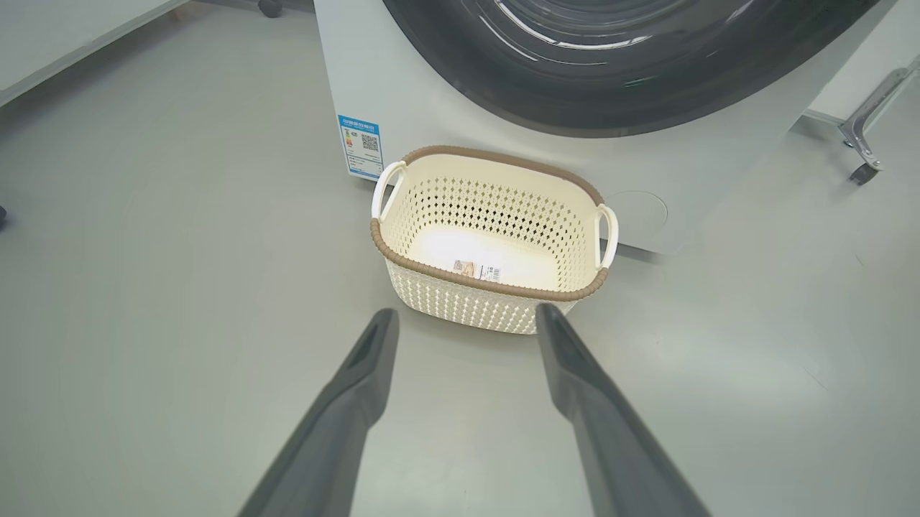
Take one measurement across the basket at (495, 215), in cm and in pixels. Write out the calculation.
Physical size ≈ 24.0 cm
Edges: (472, 326), (509, 155)
Size in the image = √((509 - 472)² + (326 - 155)²) = 175 px
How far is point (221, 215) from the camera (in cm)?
55.0
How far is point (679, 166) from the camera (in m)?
0.436
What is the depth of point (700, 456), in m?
0.414
